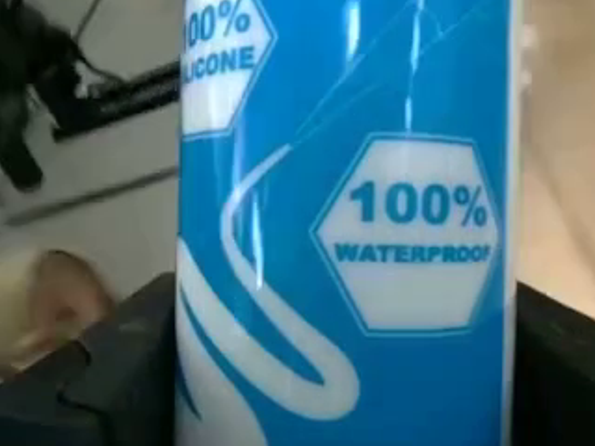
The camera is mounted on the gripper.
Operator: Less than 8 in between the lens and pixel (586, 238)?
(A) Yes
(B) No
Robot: (B)
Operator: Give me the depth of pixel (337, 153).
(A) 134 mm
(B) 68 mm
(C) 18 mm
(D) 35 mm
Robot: (B)
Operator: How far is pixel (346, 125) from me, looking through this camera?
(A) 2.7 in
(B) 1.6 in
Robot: (A)
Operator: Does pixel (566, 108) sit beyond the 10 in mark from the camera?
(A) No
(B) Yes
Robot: (B)
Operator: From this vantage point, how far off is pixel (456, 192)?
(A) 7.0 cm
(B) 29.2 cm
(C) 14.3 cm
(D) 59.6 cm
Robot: (A)
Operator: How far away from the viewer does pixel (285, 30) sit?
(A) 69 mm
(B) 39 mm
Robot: (A)
